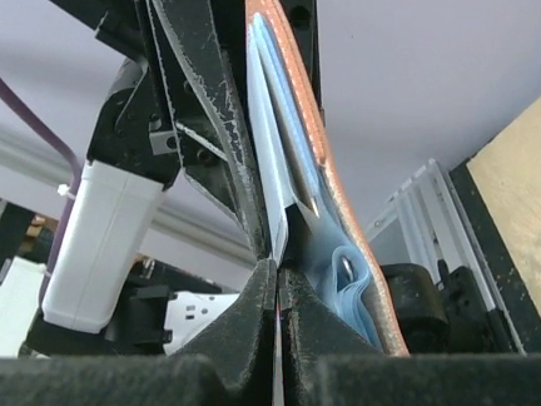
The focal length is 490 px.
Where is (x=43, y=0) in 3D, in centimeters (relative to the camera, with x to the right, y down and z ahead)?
(-25.0, -22.3, 54.7)

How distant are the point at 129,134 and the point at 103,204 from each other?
72mm

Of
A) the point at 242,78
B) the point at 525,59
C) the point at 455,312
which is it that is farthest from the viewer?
the point at 525,59

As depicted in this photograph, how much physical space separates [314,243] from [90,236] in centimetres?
28.2

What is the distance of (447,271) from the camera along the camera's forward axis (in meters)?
0.59

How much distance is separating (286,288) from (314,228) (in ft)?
0.07

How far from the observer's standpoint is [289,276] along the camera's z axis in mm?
124

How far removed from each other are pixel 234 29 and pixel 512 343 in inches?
17.74

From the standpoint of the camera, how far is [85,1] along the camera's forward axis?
0.26 metres

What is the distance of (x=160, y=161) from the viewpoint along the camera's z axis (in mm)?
321

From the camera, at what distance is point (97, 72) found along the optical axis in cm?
60.7

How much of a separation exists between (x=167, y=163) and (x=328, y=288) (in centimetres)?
21.7

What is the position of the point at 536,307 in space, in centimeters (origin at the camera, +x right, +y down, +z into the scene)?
(26.6, 10.4, 47.9)

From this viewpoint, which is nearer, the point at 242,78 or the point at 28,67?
the point at 242,78

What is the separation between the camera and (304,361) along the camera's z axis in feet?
0.23

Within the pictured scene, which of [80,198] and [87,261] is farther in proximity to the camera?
[87,261]

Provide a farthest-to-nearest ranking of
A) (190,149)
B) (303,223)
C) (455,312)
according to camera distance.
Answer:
(455,312), (190,149), (303,223)

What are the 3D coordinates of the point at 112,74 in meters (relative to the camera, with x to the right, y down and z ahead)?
(-0.193, -0.157, 0.606)

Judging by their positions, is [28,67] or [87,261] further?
[28,67]

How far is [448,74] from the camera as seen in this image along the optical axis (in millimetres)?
616

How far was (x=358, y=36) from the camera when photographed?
0.59 meters

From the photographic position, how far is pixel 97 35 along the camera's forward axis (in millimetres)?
268

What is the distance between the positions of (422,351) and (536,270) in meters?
0.16
